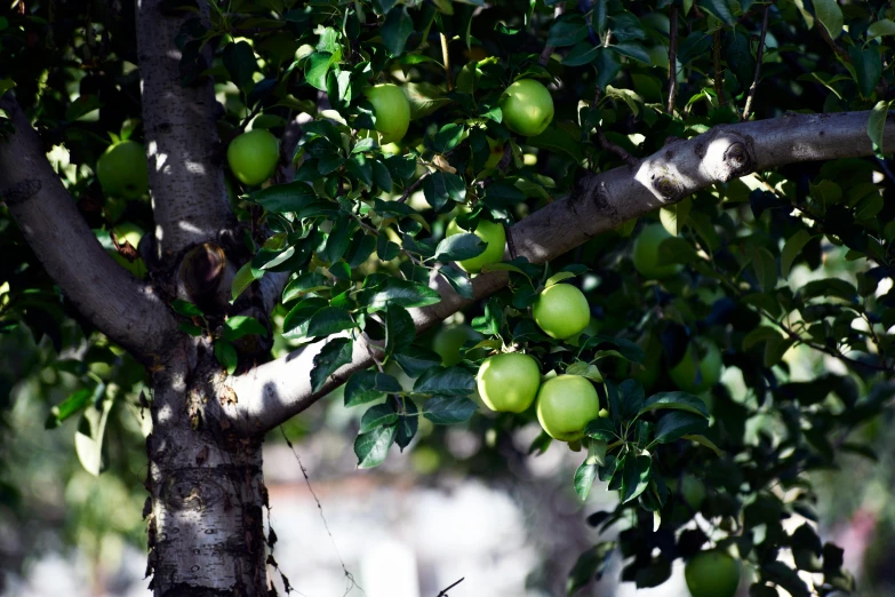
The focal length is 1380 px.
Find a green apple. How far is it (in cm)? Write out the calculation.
Location: (567, 406)
Edges: (554, 438), (578, 375)
Apparent span = √((578 - 554)² + (438 - 375)²) = 67 px
Actual span ≈ 7.1 cm
Depth = focal length · actual span / apparent span = 1380 · 7.1 / 67 = 146.2 cm
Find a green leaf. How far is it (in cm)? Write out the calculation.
Location: (294, 200)
Edges: (255, 193), (337, 207)
Apparent span = √((337 - 255)² + (207 - 193)²) = 83 px
Actual span ≈ 8.6 cm
Depth = focal length · actual span / apparent span = 1380 · 8.6 / 83 = 143.0 cm
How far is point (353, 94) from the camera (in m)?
1.45
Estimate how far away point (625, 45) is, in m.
1.51
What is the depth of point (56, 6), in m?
2.00
